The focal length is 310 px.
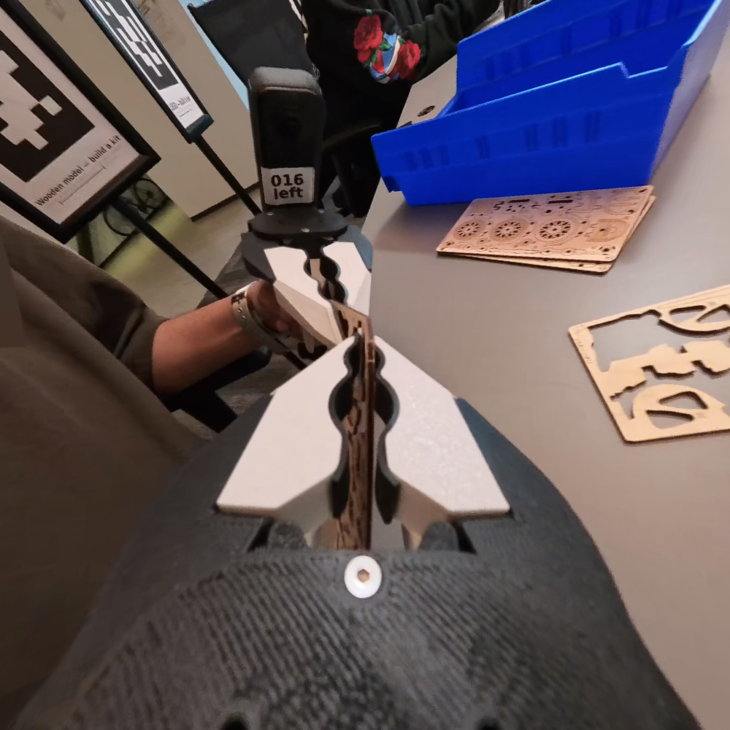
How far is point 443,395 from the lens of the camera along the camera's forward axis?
9.6 cm

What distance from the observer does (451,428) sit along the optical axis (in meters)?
0.08

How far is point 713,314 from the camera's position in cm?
19.1

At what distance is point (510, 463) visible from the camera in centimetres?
7.4

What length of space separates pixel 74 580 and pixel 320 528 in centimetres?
16.1

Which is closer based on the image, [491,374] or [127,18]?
[491,374]

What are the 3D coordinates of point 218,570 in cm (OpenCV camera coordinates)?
(-2.4, 3.4, 5.1)

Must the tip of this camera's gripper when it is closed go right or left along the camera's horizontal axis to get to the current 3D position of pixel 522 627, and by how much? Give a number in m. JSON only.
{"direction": "right", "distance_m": 0.023}

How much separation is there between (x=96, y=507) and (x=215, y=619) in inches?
10.12

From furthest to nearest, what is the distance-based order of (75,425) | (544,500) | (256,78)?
(75,425), (256,78), (544,500)

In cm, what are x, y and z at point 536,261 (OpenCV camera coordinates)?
(15.5, -9.3, 27.7)

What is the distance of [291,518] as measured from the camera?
64 millimetres

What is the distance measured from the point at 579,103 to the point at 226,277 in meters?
2.90

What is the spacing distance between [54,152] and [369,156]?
0.75 meters

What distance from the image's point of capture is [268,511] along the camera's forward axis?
0.06m

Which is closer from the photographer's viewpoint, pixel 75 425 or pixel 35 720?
pixel 35 720

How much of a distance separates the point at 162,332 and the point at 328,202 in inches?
39.79

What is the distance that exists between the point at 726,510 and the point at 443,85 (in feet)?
2.69

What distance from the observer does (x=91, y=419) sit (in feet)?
0.80

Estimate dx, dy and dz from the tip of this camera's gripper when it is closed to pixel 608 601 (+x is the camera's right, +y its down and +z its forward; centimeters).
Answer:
(4.0, 5.3, -10.2)

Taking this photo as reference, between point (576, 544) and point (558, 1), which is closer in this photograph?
point (576, 544)

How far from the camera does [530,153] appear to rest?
0.950 ft

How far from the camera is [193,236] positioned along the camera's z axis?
12.736 ft

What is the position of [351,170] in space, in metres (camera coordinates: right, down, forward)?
(-0.042, -0.609, 0.960)

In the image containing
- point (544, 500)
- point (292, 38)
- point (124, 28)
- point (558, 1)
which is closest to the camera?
point (544, 500)

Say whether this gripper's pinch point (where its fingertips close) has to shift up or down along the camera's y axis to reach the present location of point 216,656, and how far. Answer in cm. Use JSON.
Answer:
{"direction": "down", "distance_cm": 5.4}

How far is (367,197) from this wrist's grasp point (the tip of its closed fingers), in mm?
1043
